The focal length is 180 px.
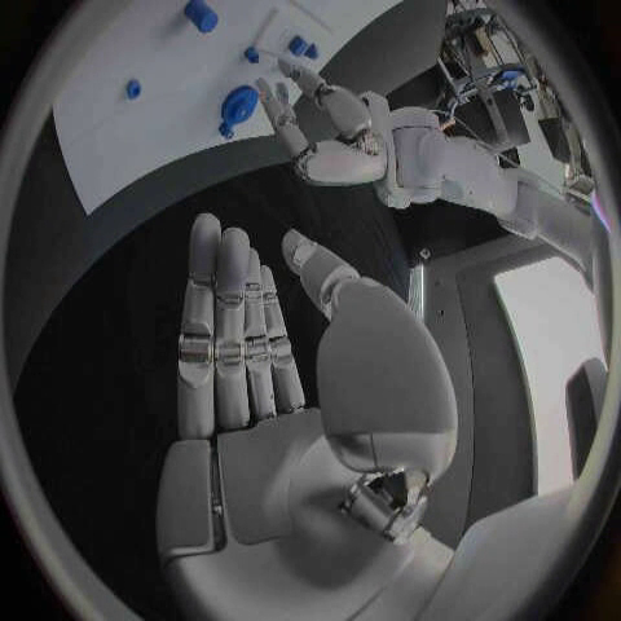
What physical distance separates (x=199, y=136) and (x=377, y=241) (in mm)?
1901

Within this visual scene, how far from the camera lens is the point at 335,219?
51.05 inches

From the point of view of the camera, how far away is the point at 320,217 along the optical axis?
1193 millimetres

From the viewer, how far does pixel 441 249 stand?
235.8 centimetres

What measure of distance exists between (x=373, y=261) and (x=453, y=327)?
3.537 ft

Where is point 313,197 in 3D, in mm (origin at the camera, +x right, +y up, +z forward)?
(63, 666, 1180)

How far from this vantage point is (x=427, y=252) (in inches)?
100.50

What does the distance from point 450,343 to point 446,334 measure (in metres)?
0.128

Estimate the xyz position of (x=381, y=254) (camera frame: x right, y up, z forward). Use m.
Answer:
(0.851, 0.503, 1.810)

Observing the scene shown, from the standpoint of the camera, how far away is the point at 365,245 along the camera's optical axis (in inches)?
61.94

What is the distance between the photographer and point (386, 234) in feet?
6.629

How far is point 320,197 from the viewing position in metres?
1.216

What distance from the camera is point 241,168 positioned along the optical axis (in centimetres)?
37.5

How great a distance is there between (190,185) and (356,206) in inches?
62.39

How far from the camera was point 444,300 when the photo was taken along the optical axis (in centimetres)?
180.1

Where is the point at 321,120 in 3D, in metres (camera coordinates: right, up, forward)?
(0.048, 0.450, 0.399)
